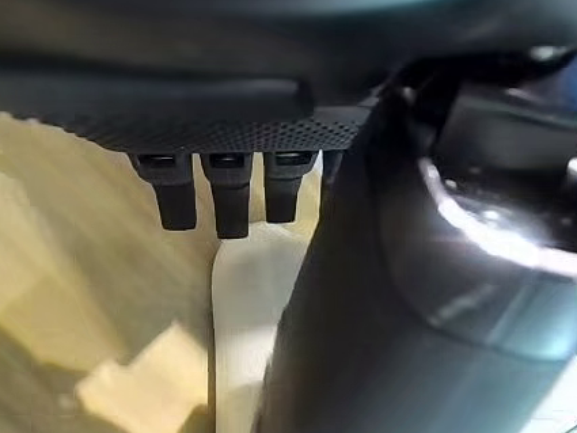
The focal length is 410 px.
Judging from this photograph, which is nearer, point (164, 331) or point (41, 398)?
point (41, 398)

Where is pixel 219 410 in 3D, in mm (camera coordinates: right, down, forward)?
(-26, 72, 156)

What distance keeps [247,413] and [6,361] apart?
0.264 ft

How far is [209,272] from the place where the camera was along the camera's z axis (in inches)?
7.74

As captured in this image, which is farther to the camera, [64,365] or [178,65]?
[64,365]

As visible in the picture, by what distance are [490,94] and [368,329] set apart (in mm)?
37

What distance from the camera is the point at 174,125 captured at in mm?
73

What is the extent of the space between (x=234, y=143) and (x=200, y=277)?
11.3 cm

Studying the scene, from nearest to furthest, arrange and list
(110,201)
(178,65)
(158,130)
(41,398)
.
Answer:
(178,65), (158,130), (41,398), (110,201)

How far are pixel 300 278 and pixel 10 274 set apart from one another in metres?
0.087

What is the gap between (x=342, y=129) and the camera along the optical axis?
0.077 metres

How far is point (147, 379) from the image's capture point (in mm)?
141

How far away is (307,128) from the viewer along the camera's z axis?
3.10 inches

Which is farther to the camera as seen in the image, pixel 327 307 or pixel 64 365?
pixel 64 365

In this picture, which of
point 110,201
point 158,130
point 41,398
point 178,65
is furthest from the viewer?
point 110,201

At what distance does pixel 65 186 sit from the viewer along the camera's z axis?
0.454ft

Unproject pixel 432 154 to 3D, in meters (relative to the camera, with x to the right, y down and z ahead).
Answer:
(0.019, -0.008, 0.055)

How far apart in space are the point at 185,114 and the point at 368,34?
30 mm

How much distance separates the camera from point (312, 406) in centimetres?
7.7

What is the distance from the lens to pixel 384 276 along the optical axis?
0.058 metres

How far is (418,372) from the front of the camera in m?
0.063

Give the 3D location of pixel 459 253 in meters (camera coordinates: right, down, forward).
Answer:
(0.021, 0.004, 0.052)

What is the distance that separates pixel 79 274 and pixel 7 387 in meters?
0.037
